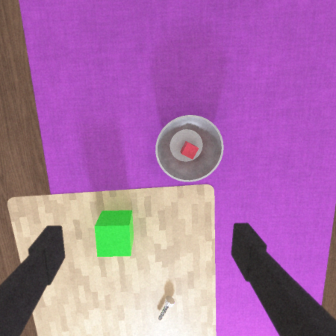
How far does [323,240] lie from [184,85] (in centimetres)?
38.7

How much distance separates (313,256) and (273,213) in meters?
0.125

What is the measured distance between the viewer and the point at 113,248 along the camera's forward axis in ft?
1.235

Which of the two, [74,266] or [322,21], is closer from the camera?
[322,21]

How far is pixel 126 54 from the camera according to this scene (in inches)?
13.82

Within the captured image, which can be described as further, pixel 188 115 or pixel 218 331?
pixel 218 331

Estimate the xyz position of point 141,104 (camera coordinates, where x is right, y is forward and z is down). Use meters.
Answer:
(-0.043, 0.373, -0.105)

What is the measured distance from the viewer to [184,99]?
14.78 inches

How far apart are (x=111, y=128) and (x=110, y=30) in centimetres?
15.0

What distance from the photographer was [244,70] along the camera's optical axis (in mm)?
370

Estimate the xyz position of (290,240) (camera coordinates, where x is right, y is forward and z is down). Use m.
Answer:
(0.228, 0.459, 0.135)

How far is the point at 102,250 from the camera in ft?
1.233

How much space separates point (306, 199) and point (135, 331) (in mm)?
429

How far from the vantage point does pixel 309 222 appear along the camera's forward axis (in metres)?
0.450

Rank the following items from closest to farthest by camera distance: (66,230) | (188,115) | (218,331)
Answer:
(188,115), (66,230), (218,331)

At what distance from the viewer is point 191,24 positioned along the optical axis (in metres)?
0.346

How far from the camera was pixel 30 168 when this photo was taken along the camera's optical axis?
117.3 centimetres
